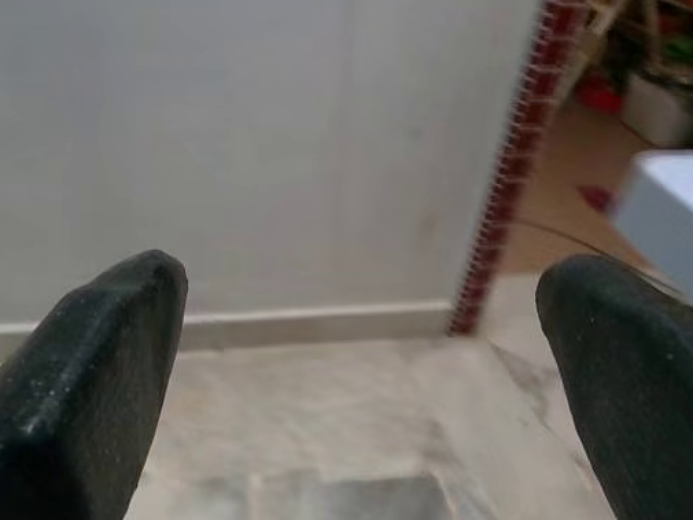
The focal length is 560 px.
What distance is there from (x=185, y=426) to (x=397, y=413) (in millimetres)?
387

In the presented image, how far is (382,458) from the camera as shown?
38.38 inches

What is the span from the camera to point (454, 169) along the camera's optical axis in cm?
100.5

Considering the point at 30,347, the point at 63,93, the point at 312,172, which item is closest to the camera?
the point at 30,347

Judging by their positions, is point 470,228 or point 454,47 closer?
point 454,47

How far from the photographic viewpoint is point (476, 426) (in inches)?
41.45

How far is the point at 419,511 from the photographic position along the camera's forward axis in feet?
2.995

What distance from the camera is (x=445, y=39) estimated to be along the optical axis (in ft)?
2.856

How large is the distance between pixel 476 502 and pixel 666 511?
0.955 meters

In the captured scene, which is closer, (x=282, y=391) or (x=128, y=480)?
(x=128, y=480)

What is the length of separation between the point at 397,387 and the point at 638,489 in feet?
3.445

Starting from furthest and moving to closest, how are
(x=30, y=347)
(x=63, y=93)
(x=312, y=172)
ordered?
(x=312, y=172) > (x=63, y=93) > (x=30, y=347)

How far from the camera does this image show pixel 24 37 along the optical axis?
2.458 feet

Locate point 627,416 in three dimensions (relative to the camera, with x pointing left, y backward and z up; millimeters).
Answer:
(-37, -77, -21)

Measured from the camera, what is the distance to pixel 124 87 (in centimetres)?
80.3

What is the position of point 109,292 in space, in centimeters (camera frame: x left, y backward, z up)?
(3.3, -7.4, -0.4)

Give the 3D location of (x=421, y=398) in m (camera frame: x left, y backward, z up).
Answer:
(-0.142, -1.086, -0.265)

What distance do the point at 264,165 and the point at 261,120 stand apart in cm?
7.9

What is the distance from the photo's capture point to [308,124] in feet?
2.936

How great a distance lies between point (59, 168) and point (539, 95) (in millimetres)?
784

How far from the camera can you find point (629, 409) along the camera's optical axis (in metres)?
0.077

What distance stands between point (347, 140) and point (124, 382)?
34.80 inches

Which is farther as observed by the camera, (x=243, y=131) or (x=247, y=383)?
(x=247, y=383)
